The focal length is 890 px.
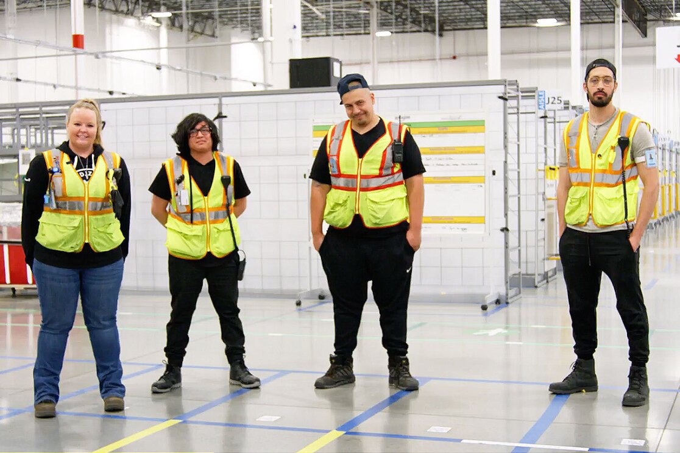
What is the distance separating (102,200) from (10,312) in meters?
5.11

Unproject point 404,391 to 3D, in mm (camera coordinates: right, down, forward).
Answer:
(375, 953, 5160)

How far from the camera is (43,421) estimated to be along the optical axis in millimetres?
4574

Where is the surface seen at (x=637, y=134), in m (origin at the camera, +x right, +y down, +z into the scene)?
(1.54, -0.48, 4.63)

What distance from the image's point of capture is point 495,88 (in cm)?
927

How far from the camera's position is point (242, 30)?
2702 cm

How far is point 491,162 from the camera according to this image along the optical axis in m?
9.43

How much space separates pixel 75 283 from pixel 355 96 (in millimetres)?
1795

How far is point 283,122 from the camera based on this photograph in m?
9.97

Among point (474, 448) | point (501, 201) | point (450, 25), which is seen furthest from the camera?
point (450, 25)

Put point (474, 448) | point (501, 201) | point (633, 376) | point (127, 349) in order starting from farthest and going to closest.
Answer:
point (501, 201) → point (127, 349) → point (633, 376) → point (474, 448)

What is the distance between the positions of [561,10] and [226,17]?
10948 millimetres

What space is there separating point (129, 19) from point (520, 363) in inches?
850

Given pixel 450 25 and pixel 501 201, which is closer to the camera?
pixel 501 201

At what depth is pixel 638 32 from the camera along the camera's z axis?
29219mm

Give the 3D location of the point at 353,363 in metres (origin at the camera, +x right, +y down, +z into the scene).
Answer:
(0.09, 0.93, 6.05)

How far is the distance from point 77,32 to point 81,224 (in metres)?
9.39

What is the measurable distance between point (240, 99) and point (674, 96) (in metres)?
22.6

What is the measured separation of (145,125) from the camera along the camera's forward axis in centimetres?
1050

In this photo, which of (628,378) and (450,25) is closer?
(628,378)

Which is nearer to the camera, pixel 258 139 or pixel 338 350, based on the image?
pixel 338 350

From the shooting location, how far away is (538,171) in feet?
37.1

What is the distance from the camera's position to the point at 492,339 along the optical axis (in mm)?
7062
